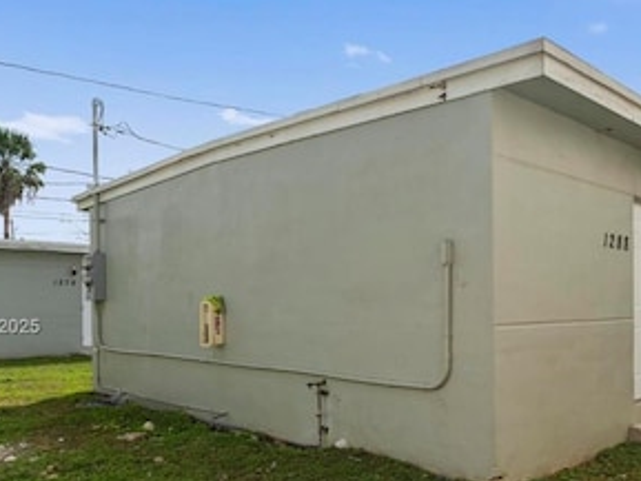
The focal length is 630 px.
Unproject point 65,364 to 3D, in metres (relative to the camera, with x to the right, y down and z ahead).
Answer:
(-5.16, 2.71, 14.66)

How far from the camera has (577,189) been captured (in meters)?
4.84

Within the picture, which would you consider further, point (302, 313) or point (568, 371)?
point (302, 313)

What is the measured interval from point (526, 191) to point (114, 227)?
6335 mm

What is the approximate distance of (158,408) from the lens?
7.95 meters

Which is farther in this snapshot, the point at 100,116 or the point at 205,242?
the point at 100,116

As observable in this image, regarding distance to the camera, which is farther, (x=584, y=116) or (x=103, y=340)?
(x=103, y=340)

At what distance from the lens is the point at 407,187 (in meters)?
4.80

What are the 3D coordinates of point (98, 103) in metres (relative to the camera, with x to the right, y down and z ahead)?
(-5.77, -3.61, 20.05)

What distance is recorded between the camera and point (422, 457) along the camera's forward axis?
4.51m

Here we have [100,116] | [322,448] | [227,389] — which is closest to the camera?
[322,448]

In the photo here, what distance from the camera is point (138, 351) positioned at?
8547 mm

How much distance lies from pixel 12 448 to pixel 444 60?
5.22m

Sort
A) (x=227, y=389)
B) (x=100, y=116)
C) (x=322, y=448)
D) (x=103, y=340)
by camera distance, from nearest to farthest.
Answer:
(x=322, y=448) → (x=227, y=389) → (x=103, y=340) → (x=100, y=116)

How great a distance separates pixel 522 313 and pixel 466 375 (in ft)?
1.95

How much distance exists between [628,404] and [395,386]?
222cm

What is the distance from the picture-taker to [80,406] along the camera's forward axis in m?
8.65

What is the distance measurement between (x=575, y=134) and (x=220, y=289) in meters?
3.91

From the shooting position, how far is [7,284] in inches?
638

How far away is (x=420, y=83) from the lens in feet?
15.3

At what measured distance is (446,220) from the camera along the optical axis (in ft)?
14.6

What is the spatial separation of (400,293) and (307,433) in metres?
1.74

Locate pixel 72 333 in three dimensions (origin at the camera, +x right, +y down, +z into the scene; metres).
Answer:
(-5.67, 2.33, 16.66)
